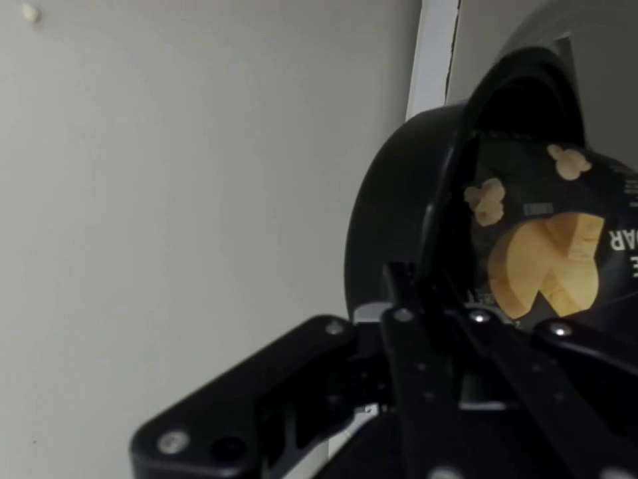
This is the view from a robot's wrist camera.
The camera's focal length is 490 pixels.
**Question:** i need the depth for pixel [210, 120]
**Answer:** Approximately 32.2 cm.

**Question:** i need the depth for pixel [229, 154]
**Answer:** Approximately 33.2 cm.

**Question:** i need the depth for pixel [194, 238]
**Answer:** Approximately 33.1 cm.

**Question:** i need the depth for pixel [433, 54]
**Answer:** Approximately 35.9 cm.

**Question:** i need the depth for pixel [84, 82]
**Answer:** Approximately 28.3 cm.

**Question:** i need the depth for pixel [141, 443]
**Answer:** Approximately 8.2 cm.

